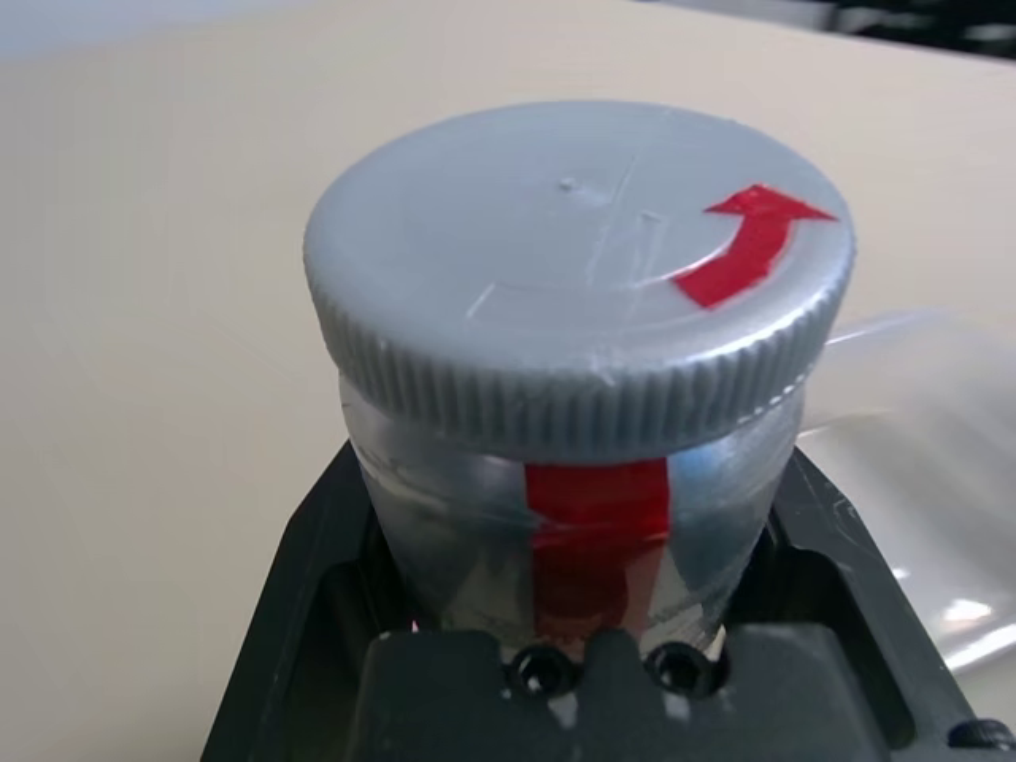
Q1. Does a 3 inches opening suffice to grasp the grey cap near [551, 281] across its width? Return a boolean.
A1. true

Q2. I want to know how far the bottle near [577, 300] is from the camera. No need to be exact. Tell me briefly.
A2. Looks like 2 inches.

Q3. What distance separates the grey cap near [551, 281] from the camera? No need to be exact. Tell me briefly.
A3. About 2 inches.

